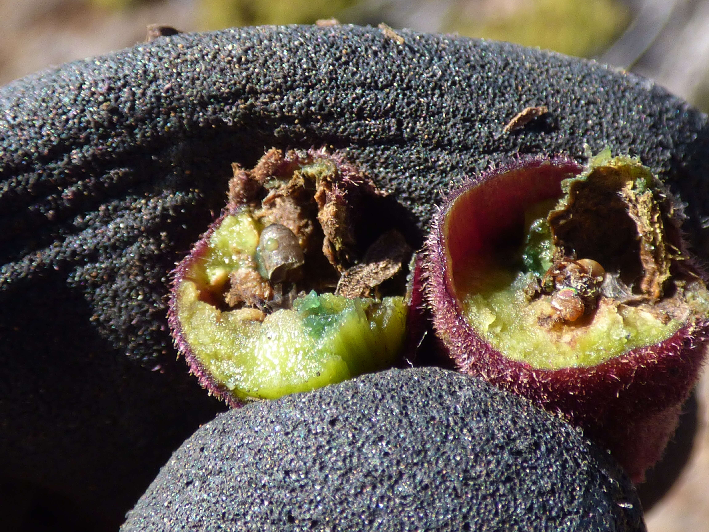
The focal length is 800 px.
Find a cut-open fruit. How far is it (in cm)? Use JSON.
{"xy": [293, 281], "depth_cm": 4.2}
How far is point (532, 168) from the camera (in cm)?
4.0
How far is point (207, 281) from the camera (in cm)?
4.2
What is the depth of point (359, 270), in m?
0.042
